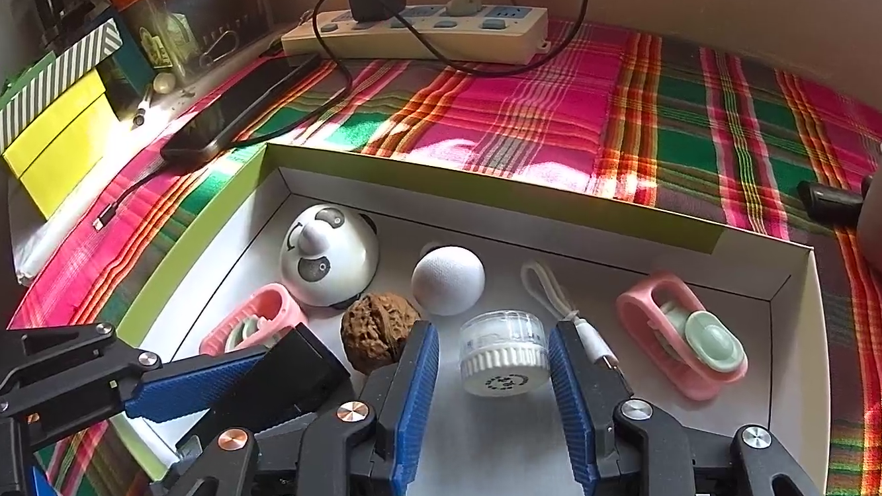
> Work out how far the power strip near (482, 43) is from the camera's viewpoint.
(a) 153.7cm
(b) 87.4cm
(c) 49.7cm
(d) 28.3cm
(d)
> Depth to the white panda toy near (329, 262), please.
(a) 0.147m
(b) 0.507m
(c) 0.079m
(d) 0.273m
(a)
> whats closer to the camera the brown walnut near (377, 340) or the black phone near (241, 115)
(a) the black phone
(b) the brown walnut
(b)
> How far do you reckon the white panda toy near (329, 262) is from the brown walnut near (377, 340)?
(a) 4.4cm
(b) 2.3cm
(a)
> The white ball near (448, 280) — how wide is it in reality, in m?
0.026m.
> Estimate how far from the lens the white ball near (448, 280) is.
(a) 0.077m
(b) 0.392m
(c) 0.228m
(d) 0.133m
(d)
